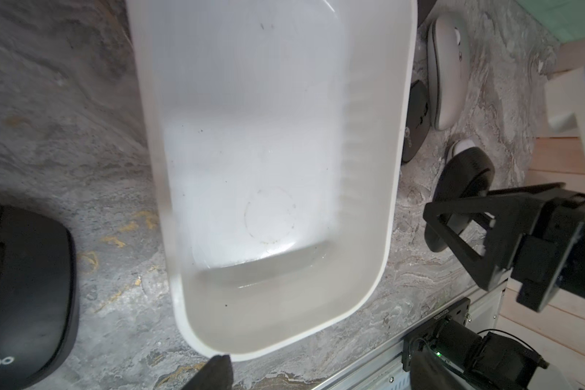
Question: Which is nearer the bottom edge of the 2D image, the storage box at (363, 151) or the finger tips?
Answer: the finger tips

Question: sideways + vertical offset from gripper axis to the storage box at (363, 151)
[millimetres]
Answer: 38 millimetres to the right, then 44 millimetres up

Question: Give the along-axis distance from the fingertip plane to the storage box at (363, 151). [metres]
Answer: about 0.153 metres

